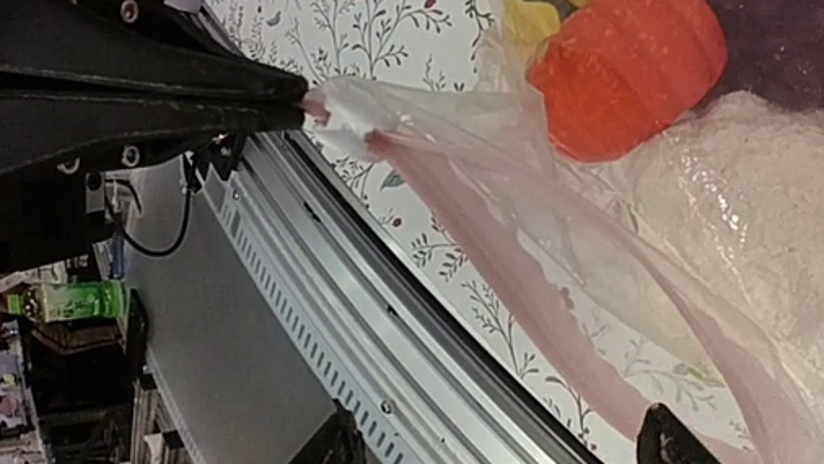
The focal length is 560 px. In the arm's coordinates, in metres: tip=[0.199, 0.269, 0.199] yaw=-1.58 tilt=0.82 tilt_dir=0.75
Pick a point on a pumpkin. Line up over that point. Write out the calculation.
Pumpkin: at (639, 56)
Going straight down, the gripper lands at: (725, 295)
Gap right in the image ≈ -0.011 m
Gap up in the image ≈ 0.097 m
Image right, in the arm's axes = (cos(yaw), sin(yaw)) = (cos(-1.58), sin(-1.58)) = (-0.009, -1.000)
Image up, in the arm's axes = (-sin(yaw), cos(yaw)) = (1.000, -0.009)
Move = gap right × image right + gap up × image up = -0.011 × (-0.009, -1.000) + 0.097 × (1.000, -0.009) = (0.097, 0.010) m
Target = tip + move = (0.199, 0.269) + (0.097, 0.010) = (0.296, 0.279) m
Distance to move = √(0.097² + 0.010²) = 0.098 m
Lined up to begin with (within 0.02 m)? 0.098 ≥ 0.02, so no
